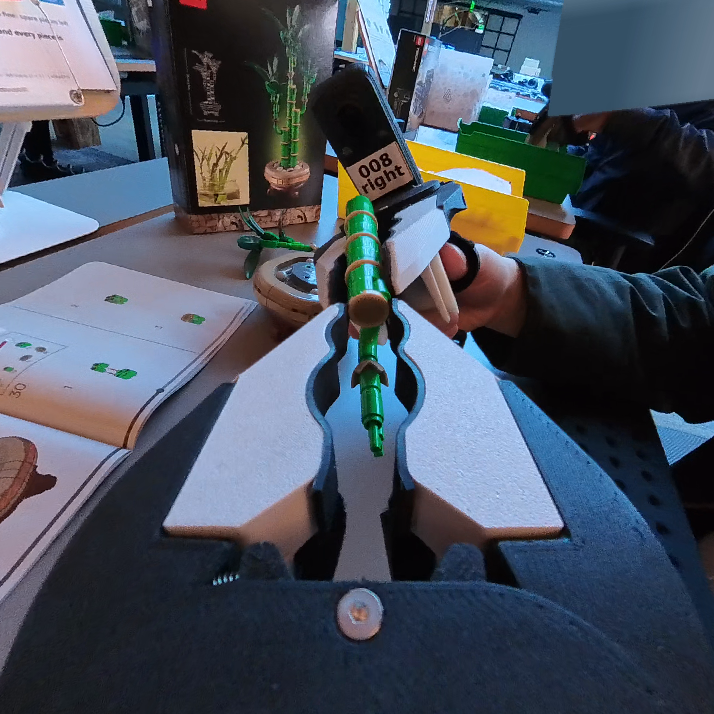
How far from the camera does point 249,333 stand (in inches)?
14.32

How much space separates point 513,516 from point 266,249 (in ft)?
1.587

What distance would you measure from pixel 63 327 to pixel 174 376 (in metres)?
0.111

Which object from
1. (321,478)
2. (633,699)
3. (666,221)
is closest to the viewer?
(633,699)

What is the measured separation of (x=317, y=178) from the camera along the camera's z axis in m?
0.551

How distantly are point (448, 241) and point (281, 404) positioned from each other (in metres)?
0.157

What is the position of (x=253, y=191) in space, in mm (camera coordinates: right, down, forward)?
(-132, -216, 506)

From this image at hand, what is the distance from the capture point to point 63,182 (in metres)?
0.552

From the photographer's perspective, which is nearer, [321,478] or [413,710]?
[413,710]

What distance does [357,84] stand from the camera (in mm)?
233

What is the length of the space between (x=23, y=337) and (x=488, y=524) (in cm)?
35.6

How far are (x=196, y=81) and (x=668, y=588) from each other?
51.7cm

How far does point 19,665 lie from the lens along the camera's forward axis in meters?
0.053

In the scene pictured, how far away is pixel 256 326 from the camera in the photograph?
1.226ft

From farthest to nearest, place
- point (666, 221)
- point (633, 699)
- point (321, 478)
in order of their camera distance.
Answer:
point (666, 221) → point (321, 478) → point (633, 699)

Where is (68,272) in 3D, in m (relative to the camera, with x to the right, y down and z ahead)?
(-0.281, -0.084, 0.392)

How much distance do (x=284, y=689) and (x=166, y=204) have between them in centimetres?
62.6

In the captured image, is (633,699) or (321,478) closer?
(633,699)

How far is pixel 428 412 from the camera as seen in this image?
0.283 ft

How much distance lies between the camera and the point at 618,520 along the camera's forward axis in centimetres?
6.4

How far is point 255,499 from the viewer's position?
0.070m

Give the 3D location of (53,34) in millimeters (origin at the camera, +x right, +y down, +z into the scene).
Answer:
(-273, -293, 353)
